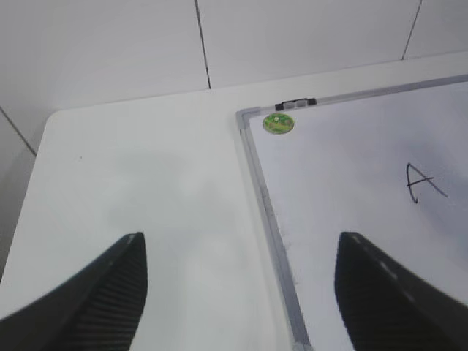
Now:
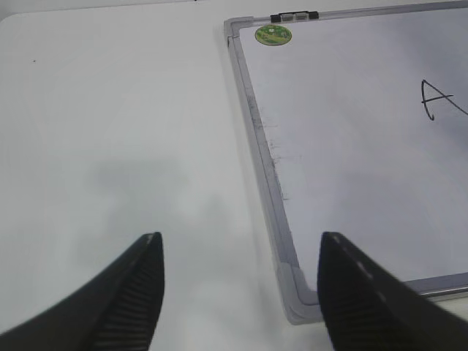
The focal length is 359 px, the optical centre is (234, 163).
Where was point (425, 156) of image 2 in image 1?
[410, 238]
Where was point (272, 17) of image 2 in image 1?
[276, 106]
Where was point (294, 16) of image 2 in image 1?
[295, 104]
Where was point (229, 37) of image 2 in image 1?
[241, 129]
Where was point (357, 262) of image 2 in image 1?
on the gripper
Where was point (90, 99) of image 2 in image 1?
[131, 193]
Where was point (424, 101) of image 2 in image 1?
[409, 184]
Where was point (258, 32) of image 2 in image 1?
[265, 121]
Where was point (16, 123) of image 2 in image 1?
[74, 220]
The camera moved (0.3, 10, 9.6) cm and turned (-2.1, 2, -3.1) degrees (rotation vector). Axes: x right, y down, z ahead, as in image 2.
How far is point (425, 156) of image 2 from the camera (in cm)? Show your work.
Match in image 1: (410, 238)
Lens distortion: small
Corrected for the turn = (410, 238) rotated by (2.1, -2, 3.1) degrees = (390, 232)
Parallax in y = 232 - 156 = 76 px
Pixels from centre = 232 - 163 = 69 px
Depth = (focal length × move down - pixels from centre × move ahead) / parallax = (359 × 10 - 69 × 9.6) / 76 = (3590 - 662.4) / 76 = 2927.6 / 76 = 38.5 cm
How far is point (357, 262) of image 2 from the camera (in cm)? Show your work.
Match in image 1: it moves with the camera, so can't triangulate
Depth ≈ 9.5 cm
